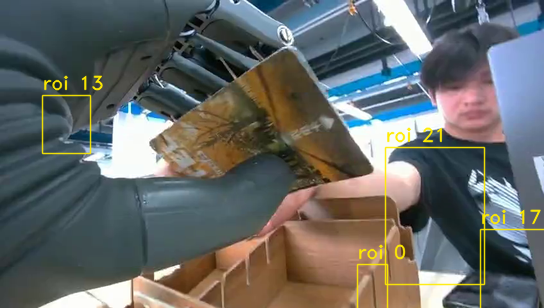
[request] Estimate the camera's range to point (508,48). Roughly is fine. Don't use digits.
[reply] Nineteen centimetres.
